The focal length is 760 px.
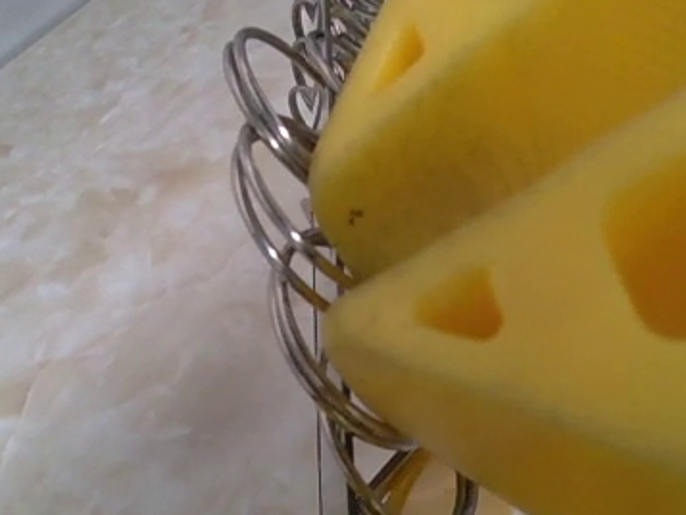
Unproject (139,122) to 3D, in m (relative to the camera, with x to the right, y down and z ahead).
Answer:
(-0.133, -0.088, 0.507)

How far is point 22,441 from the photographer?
0.353 meters

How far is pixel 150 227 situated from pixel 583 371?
0.415m

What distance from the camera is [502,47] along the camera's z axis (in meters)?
0.053

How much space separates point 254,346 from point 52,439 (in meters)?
0.103

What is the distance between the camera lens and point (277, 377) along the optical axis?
1.144ft

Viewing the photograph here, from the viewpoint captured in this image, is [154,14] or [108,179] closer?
[108,179]

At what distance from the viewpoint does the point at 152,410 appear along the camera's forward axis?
351 millimetres

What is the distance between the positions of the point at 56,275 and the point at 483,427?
41.3 cm

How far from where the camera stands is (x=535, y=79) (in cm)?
5.3

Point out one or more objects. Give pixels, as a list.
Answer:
- keyring [362,492]

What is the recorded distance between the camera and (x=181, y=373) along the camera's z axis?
14.23 inches

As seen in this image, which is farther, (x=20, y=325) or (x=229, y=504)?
(x=20, y=325)

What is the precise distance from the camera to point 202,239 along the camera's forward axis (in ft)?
1.380

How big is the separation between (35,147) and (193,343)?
22.1cm

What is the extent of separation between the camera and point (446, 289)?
4.9cm

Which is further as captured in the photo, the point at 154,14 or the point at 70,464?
the point at 154,14

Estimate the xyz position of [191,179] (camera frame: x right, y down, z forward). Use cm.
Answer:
(-8.9, -4.5, 45.6)
